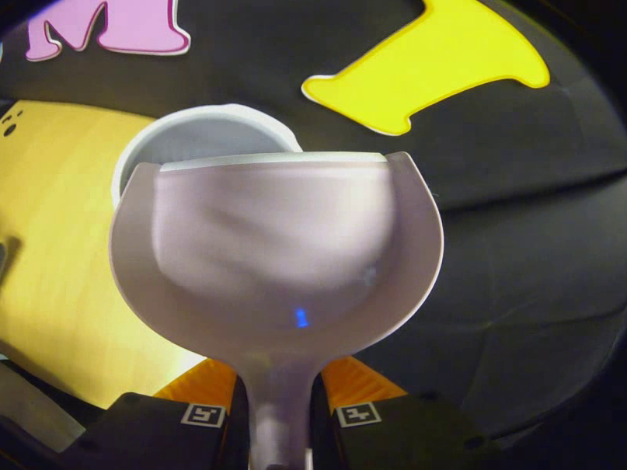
When the spot at (190, 310) and the spot at (357, 165) are compared by distance to the camera, the closer is the spot at (190, 310).
A straight line from the spot at (121, 217) to the spot at (270, 238) would be 4.2 in long.
In this image, the depth of the spot at (127, 118) is roughly 14.5 in.
For the spot at (482, 188) versus the spot at (121, 217), closer to the camera is the spot at (121, 217).
